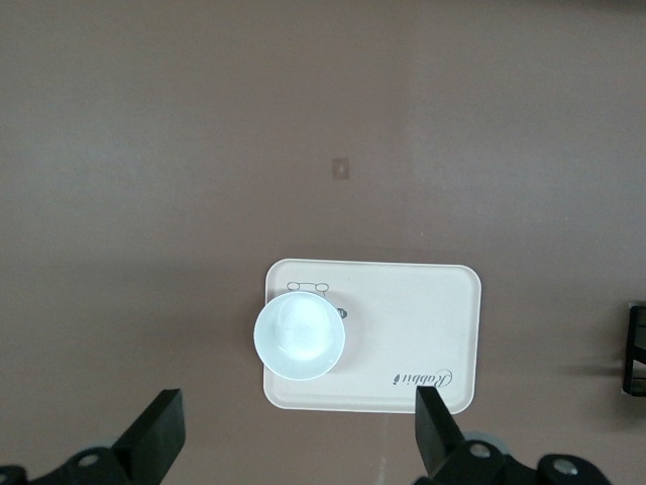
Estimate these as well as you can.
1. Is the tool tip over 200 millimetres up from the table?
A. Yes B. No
A
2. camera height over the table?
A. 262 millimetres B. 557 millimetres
B
